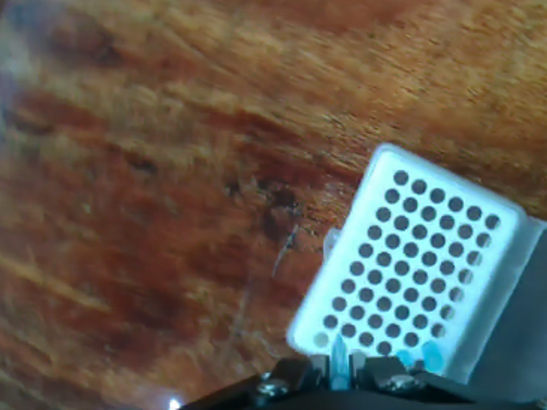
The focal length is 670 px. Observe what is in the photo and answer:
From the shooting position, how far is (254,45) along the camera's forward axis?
406mm

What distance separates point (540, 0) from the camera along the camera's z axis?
0.379 m

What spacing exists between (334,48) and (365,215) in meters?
0.112

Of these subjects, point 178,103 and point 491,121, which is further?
point 178,103

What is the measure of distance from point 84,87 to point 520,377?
316mm

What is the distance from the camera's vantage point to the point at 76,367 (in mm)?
438

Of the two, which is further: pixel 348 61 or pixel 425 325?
pixel 348 61

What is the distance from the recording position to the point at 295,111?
405mm

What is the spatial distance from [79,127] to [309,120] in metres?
0.140

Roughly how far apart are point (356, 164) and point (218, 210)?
8.9cm

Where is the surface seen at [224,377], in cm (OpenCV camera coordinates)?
(-3.0, 10.6, 42.5)

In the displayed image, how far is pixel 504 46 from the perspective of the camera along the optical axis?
1.259 feet

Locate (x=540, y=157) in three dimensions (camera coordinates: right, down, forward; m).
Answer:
(0.158, -0.028, 0.386)

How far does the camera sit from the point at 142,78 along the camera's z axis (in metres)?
0.418

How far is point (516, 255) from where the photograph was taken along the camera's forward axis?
34.4cm

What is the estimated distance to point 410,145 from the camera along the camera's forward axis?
1.300 feet

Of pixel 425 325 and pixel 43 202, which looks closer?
pixel 425 325

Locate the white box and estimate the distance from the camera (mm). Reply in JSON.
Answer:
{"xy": [409, 266], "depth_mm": 346}
